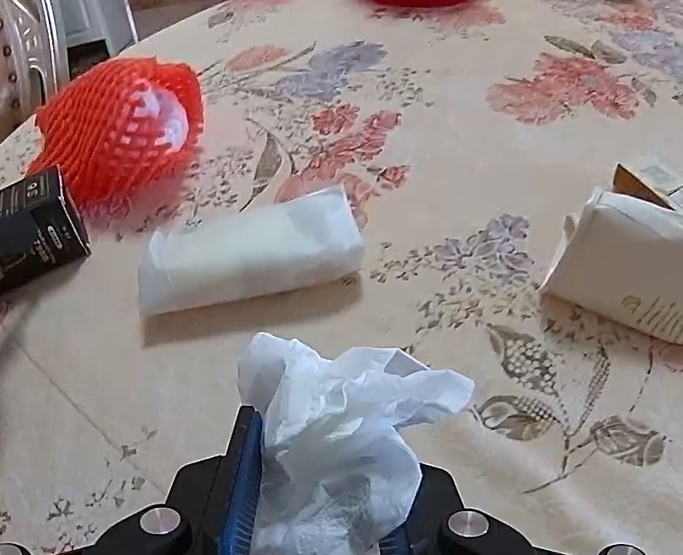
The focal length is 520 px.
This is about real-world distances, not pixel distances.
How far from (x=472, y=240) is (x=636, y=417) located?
0.361ft

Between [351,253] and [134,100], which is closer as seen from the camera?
[351,253]

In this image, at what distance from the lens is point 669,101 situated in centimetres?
33.8

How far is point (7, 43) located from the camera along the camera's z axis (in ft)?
1.410

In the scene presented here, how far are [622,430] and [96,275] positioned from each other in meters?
0.241

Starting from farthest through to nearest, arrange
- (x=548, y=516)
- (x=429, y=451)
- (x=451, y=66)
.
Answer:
(x=451, y=66), (x=429, y=451), (x=548, y=516)

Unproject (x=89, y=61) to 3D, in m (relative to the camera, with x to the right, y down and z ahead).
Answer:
(-1.457, -1.286, 2.608)

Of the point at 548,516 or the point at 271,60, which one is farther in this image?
the point at 271,60

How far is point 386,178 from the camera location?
27.4cm

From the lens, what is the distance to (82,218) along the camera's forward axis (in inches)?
10.69

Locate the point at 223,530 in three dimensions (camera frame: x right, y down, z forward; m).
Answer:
(-0.018, 0.039, 0.073)

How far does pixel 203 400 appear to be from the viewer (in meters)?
0.184

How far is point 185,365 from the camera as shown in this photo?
0.196 metres

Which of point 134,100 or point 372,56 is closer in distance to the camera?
point 134,100

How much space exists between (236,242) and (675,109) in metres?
0.350

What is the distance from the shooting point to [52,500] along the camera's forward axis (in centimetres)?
15.5

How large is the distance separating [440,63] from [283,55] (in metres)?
0.131

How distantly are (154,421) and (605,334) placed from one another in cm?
18.1

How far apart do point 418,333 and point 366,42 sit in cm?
31.3

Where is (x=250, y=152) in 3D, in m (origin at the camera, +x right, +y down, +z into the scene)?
(-0.054, -0.075, 0.301)

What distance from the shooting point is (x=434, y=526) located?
78 millimetres

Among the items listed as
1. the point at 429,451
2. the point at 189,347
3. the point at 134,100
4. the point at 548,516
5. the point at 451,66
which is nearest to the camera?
the point at 548,516

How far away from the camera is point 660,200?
0.231m
